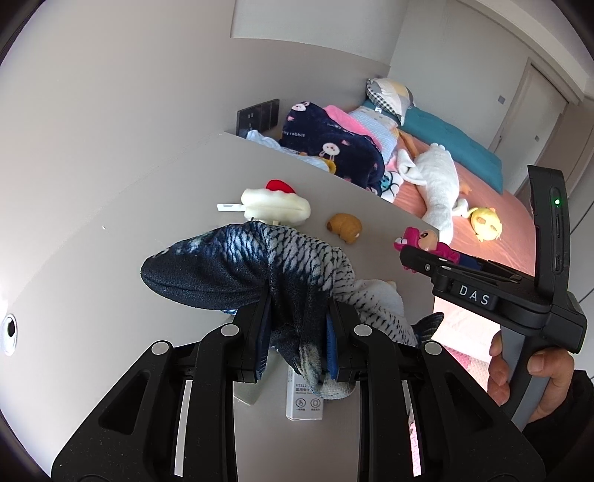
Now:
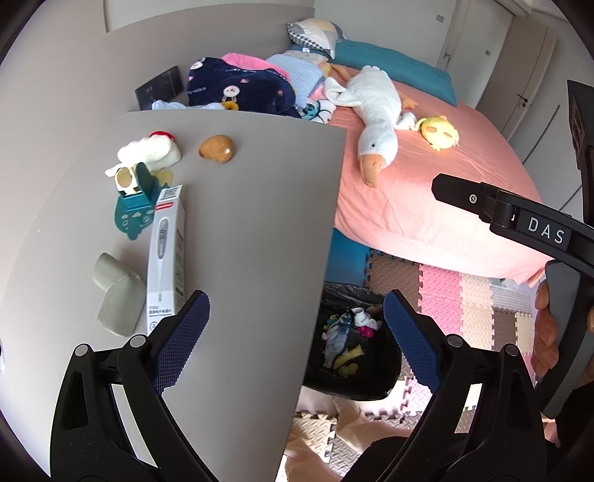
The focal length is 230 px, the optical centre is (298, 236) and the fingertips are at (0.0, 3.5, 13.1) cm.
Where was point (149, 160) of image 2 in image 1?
[284, 219]
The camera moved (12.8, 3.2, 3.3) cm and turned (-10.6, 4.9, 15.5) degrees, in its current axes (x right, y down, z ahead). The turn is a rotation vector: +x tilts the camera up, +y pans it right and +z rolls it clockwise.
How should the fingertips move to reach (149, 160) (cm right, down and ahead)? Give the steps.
Match in image 1: (284, 219)
Lens distortion: too large to triangulate
Depth ≈ 22.2 cm
Right of the camera ≈ -17.9 cm
Down from the camera ≈ -9.1 cm
Offset = (right, down, depth) − fingertips = (-17.9, -9.1, 22.2) − (0.0, 3.5, 13.1) = (-17.9, -12.6, 9.1) cm
Between the fingers? no
